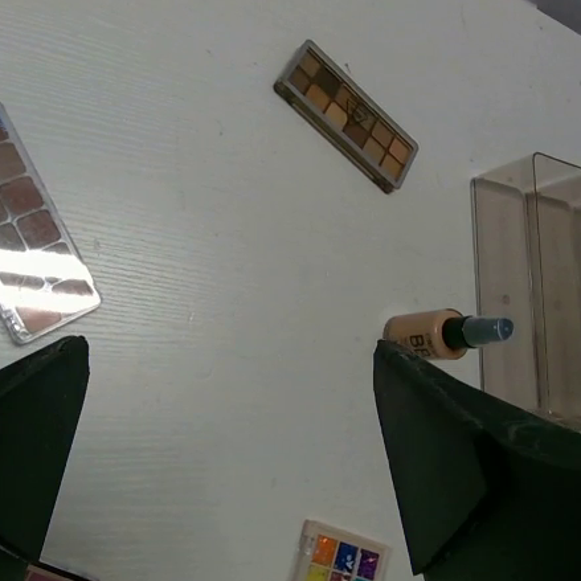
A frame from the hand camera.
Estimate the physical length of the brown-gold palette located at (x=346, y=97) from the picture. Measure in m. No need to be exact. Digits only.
0.13
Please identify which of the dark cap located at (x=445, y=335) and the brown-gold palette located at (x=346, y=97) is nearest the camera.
dark cap
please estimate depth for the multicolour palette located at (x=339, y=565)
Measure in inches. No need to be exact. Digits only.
14
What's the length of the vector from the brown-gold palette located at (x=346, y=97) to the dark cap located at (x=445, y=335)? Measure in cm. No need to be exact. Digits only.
20
